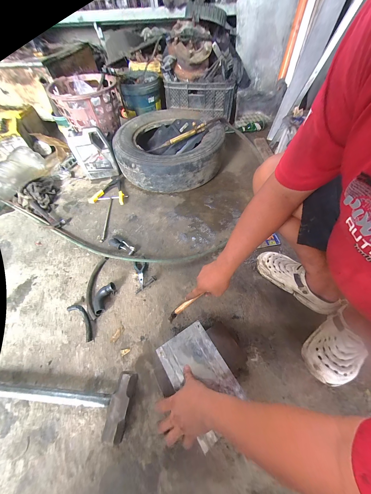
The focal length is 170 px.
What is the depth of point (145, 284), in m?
0.68
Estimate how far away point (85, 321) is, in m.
0.61
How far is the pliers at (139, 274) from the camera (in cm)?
71.7
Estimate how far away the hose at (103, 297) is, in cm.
66.1
